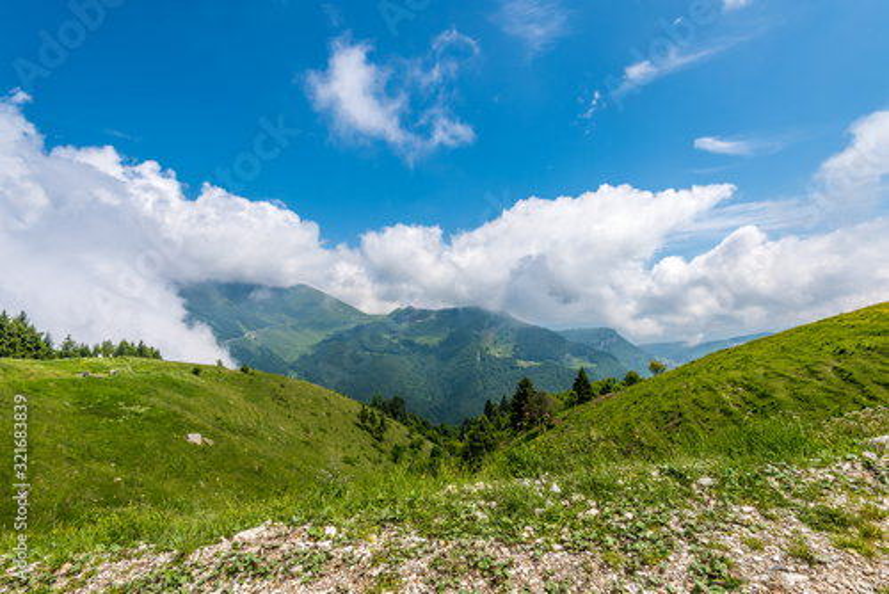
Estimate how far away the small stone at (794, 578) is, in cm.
421.1
